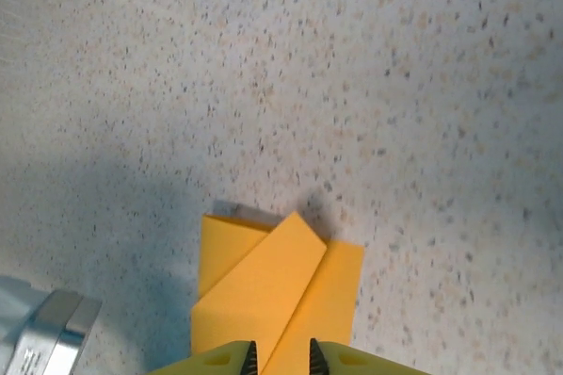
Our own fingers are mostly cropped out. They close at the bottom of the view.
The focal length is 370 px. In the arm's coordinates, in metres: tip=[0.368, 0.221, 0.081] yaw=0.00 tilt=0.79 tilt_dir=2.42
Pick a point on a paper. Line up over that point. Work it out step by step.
Paper: at (278, 288)
Going straight down, the gripper lands at: (390, 310)
Gap right in the picture ≈ -0.055 m
Gap up in the picture ≈ 0.004 m
Picture right, in the arm's axes = (cos(yaw), sin(yaw)) = (cos(0.00), sin(0.00)) = (1.000, 0.000)
Picture up, in the arm's axes = (-sin(yaw), cos(yaw)) = (0.000, 1.000)
Move = gap right × picture right + gap up × picture up = -0.055 × (1.000, 0.000) + 0.004 × (0.000, 1.000) = (-0.055, 0.004) m
New position = tip + move = (0.368, 0.221) + (-0.055, 0.004) = (0.313, 0.225) m
Distance to move = √((-0.055)² + 0.004²) = 0.055 m
Lined up before the move (within 0.02 m)? 0.055 ≥ 0.02, so no
